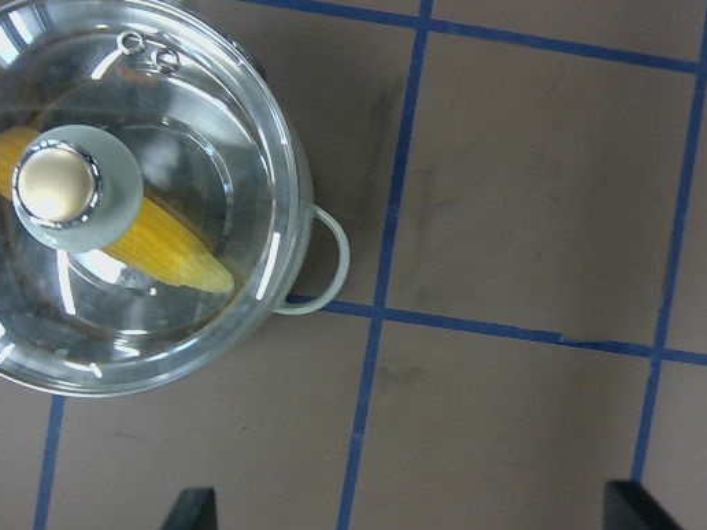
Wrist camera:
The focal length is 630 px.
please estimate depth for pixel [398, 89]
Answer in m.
0.511
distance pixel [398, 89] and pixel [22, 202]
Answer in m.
0.301
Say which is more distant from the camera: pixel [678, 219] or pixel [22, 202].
pixel [678, 219]
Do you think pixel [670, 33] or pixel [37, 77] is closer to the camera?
pixel [37, 77]
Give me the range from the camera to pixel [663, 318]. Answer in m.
0.524
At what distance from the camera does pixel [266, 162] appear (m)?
0.393
